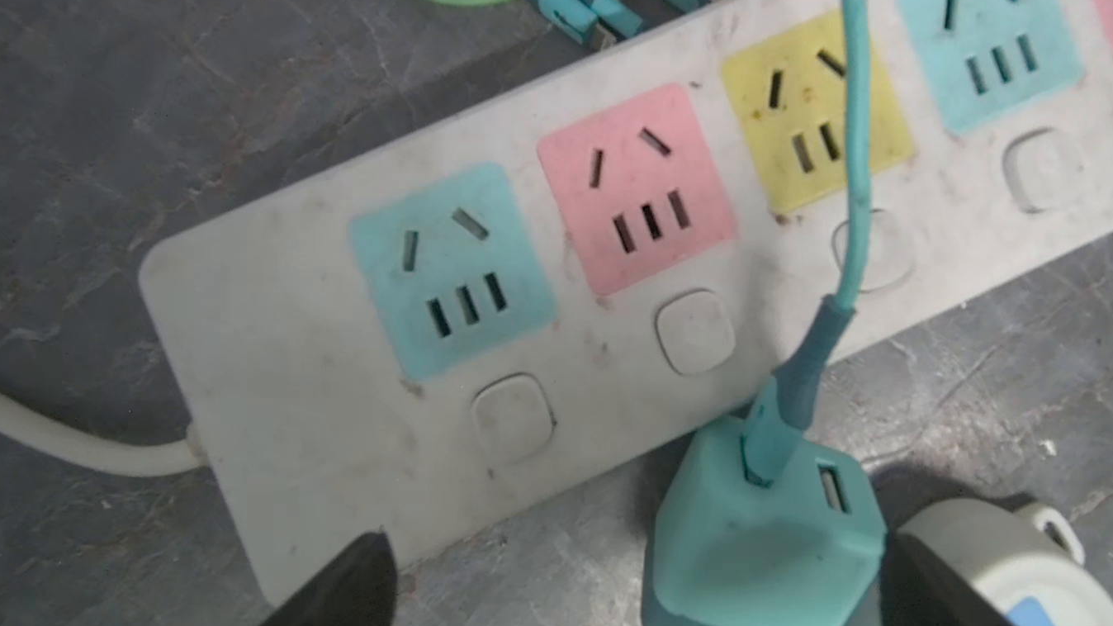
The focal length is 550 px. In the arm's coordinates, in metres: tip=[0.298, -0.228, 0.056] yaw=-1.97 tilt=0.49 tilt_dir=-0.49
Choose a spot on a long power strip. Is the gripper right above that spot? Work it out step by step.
Long power strip: at (296, 389)
Spot straight below the gripper: (622, 451)
Gap right in the picture: about -0.068 m
Gap up in the picture: about 0.023 m
Picture right, in the arm's axes = (cos(yaw), sin(yaw)) = (cos(-1.97), sin(-1.97)) = (-0.389, -0.921)
Picture up, in the arm's axes = (-sin(yaw), cos(yaw)) = (0.921, -0.389)
Move = gap right * picture right + gap up * picture up = -0.068 * (-0.389, -0.921) + 0.023 * (0.921, -0.389) = (0.048, 0.054) m
Target = tip + move = (0.298, -0.228) + (0.048, 0.054) = (0.346, -0.174) m
Length of the move = sqrt(0.048^2 + 0.054^2) = 0.072 m
Lined up (within 0.02 m)? 0.072 >= 0.02, so no
